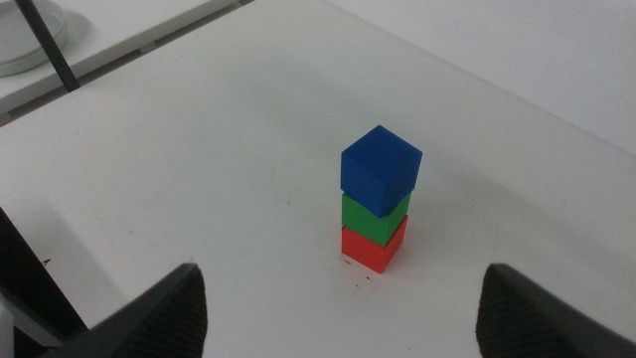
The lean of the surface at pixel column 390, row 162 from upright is 88 degrees.
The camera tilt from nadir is 40 degrees.
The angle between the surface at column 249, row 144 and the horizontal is 0 degrees.
